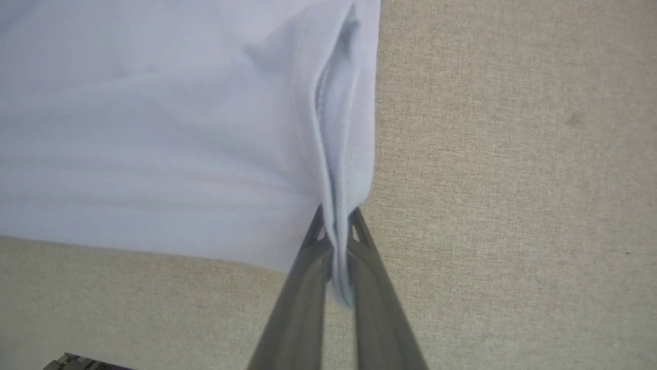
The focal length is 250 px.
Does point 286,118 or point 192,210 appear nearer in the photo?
point 286,118

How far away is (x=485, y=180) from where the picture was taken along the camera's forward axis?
0.170 meters

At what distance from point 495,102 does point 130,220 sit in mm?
265

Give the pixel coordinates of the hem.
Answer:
(334, 125)

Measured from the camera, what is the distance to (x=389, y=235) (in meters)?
0.171

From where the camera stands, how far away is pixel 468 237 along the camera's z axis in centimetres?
17.0

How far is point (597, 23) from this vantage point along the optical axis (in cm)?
16.7

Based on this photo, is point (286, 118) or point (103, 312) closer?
point (286, 118)

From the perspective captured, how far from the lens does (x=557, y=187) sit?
0.553ft

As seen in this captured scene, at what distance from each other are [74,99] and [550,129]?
1.082 feet

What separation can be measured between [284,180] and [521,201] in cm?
15.9

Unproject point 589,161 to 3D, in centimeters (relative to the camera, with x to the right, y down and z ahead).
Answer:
(17.9, -1.6, 16.8)

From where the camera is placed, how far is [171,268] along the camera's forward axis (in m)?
0.175

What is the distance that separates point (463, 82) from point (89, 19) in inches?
10.76

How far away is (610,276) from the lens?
0.169 meters

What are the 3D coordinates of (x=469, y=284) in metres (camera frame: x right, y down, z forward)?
(0.095, 0.069, 0.171)

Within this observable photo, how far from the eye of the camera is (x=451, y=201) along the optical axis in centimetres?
17.0
